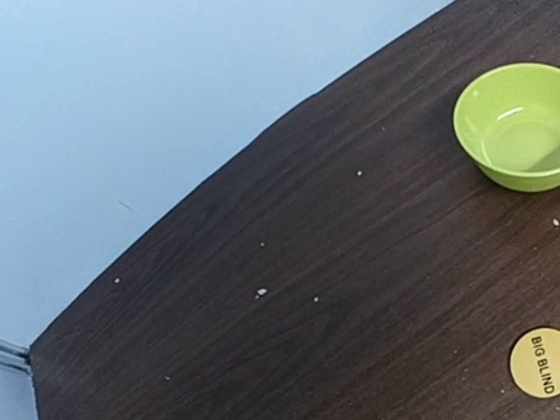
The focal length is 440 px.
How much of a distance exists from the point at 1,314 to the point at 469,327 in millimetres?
564

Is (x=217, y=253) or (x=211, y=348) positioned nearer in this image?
(x=211, y=348)

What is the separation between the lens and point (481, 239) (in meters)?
0.305

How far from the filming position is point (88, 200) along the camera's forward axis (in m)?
0.467

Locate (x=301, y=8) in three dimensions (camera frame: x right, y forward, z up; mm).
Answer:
(17, 418, 207)

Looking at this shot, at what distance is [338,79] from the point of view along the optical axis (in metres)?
0.479

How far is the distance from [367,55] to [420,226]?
0.241 metres

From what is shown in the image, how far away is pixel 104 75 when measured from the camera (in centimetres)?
39.0

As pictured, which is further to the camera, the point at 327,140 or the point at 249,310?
the point at 327,140

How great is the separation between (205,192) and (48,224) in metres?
0.190

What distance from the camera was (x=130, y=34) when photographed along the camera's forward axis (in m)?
0.374

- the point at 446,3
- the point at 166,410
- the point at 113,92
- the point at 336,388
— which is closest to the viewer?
the point at 336,388

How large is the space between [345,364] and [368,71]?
0.313m

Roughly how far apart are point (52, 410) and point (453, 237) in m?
0.496

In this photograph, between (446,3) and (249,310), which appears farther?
(446,3)

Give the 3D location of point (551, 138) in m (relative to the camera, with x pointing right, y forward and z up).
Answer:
(0.217, 0.304, 0.064)

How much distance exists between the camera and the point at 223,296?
0.402 meters

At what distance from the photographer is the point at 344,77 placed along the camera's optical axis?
0.478m

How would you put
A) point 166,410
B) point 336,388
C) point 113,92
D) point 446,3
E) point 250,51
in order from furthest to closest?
point 446,3 → point 250,51 → point 113,92 → point 166,410 → point 336,388

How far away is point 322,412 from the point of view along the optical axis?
0.982 ft

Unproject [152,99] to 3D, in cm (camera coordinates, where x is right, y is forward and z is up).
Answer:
(-13.1, 42.6, 11.4)

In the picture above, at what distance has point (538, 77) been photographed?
29.9cm

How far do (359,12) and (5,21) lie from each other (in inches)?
13.84
